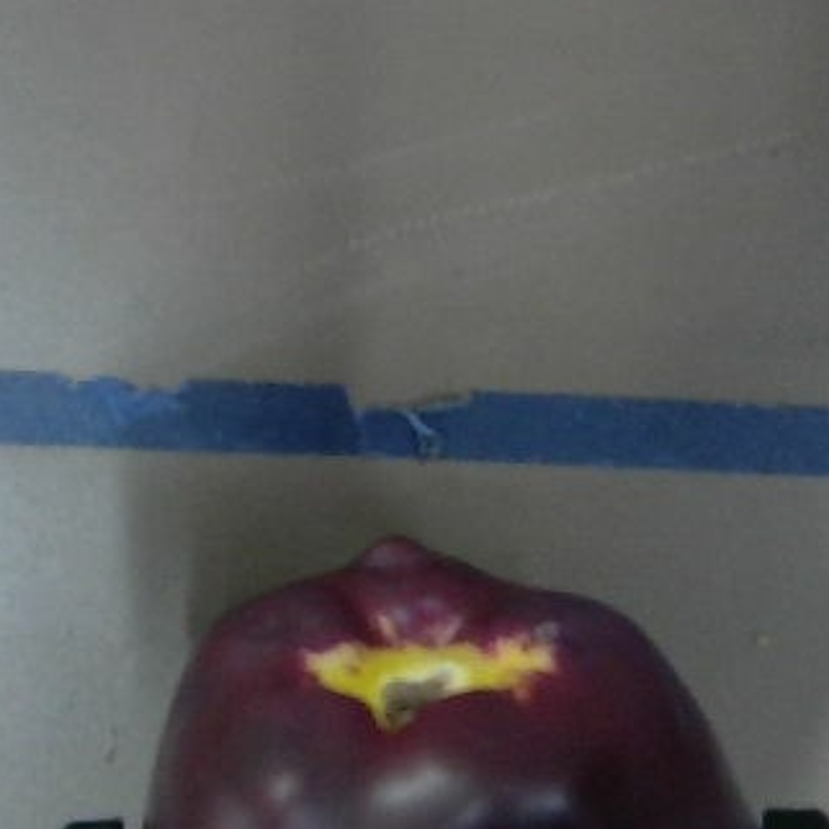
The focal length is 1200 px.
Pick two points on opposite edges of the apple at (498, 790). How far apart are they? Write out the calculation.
True size ≈ 7.3 cm
Opposite edges: (153, 790), (735, 790)
Size in pixels = 735 − 153 = 582 px
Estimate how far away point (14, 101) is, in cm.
14.2
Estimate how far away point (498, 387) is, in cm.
15.6
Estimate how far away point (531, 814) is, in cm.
13.0
